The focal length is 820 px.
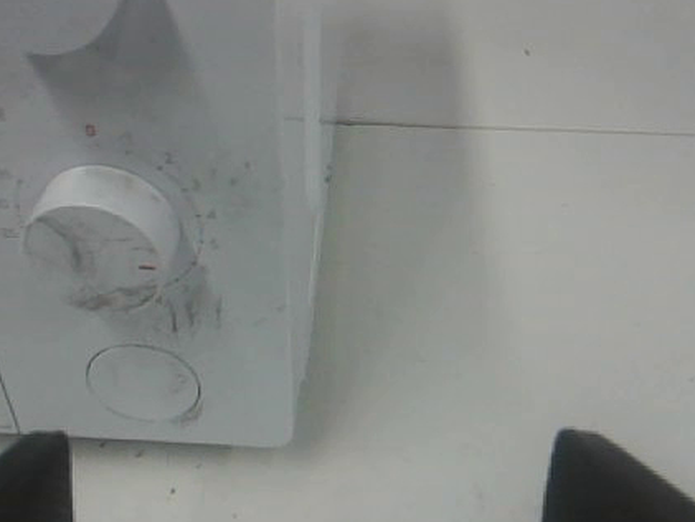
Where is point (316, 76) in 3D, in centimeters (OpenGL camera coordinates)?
(-1.1, 6.1, -27.6)

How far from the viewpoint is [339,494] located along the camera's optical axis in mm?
283

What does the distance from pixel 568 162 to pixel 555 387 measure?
0.170 metres

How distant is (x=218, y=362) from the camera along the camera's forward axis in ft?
0.814

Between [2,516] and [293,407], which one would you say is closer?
[2,516]

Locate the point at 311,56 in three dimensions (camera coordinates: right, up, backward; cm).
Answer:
(-1.1, 6.2, -25.2)

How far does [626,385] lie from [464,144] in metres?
0.186

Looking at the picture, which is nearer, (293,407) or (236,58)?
(236,58)

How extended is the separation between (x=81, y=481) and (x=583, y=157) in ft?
1.030

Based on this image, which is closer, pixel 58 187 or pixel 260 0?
pixel 260 0

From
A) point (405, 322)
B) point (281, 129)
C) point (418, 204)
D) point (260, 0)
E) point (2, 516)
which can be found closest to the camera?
point (2, 516)

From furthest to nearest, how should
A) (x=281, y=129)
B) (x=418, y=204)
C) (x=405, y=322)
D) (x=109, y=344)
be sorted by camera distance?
(x=418, y=204), (x=405, y=322), (x=109, y=344), (x=281, y=129)

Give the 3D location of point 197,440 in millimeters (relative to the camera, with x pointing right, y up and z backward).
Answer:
(-50, -60, -273)

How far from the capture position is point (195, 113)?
19.4 centimetres

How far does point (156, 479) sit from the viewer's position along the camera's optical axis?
284 mm

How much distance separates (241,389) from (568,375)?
0.143m

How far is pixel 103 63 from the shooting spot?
0.614 feet

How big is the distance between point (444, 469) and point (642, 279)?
0.148 metres

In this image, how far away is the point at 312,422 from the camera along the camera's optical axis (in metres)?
0.308

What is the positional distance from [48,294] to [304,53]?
0.326 feet

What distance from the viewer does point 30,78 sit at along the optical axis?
190mm

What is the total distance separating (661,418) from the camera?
317 millimetres

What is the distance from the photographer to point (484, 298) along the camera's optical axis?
36.7cm
